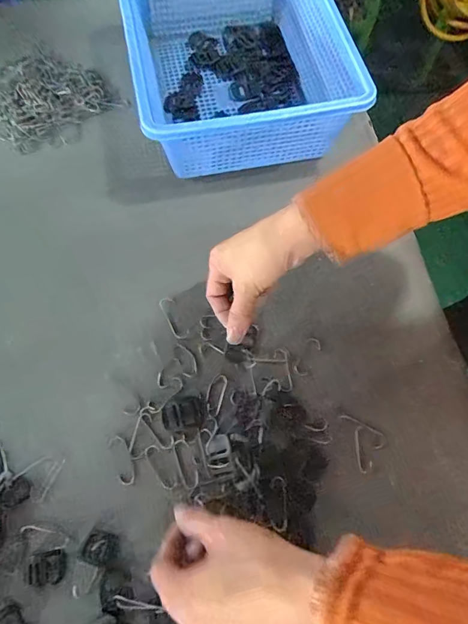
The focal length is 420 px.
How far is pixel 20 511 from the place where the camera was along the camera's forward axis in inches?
14.16

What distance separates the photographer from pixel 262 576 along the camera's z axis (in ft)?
0.766

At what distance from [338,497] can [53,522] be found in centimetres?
24.7

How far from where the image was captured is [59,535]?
354 millimetres

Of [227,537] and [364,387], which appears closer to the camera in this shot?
[227,537]

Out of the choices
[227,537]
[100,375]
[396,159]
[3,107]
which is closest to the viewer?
[227,537]

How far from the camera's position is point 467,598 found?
194 mm

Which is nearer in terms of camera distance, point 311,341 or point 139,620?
point 139,620

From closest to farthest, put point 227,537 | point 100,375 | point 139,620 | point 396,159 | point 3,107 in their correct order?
point 227,537 → point 396,159 → point 139,620 → point 100,375 → point 3,107

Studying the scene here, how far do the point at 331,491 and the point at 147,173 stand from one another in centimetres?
40.0

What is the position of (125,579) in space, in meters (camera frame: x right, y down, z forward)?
(-0.089, 0.219, 0.340)

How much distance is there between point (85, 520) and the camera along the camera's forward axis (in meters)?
0.358

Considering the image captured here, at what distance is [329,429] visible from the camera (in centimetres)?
39.1

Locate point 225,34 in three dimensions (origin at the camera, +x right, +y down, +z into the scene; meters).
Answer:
(-0.012, -0.398, 0.597)

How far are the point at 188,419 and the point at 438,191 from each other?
27.9 cm

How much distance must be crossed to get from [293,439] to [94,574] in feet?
0.657

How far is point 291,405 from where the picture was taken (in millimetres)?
396

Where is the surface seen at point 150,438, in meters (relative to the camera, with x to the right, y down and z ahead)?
(-0.077, 0.117, 0.385)

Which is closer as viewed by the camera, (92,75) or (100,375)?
(100,375)

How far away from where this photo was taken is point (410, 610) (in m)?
0.196

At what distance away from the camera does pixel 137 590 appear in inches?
13.22

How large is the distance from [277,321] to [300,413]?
0.313ft

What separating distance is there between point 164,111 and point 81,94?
0.366 feet
